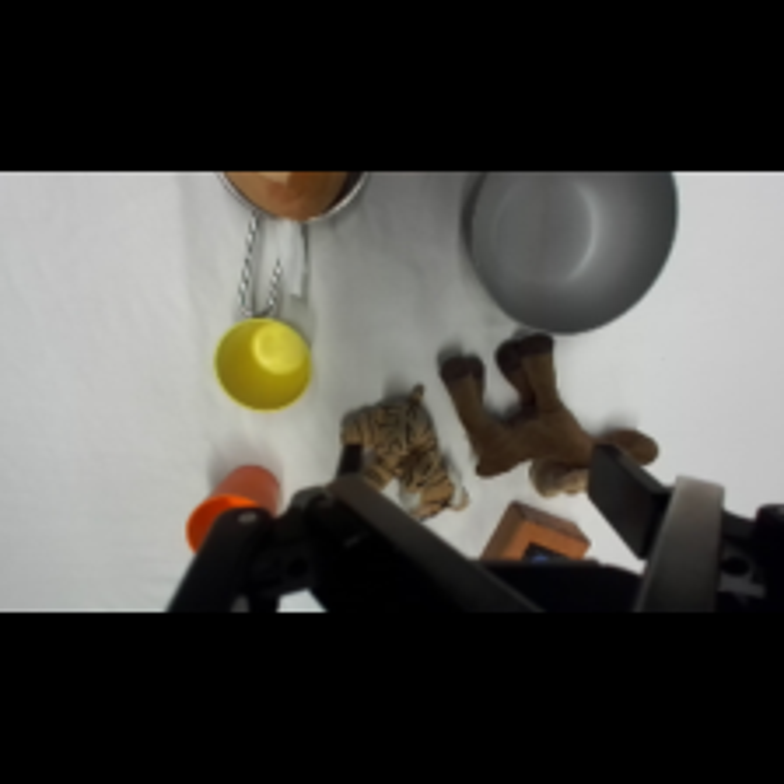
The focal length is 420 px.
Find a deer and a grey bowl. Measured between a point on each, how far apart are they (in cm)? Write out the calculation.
Deer: pixel (533, 421), depth ~ 43.2 cm
Grey bowl: pixel (568, 246), depth ~ 41.7 cm
Offset in the image plane ~ 17.6 cm
Depth offset = 43.2 - 41.7 = 1.5 cm
Distance = sqrt(offset in the image plane**2 + depth offset**2) = sqrt(17.6**2 + 1.5**2) = 17.7 cm
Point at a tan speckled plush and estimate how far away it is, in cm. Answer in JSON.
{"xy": [407, 453], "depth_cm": 41.5}
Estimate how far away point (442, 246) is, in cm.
41.2
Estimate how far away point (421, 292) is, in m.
0.42
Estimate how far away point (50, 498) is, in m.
0.46
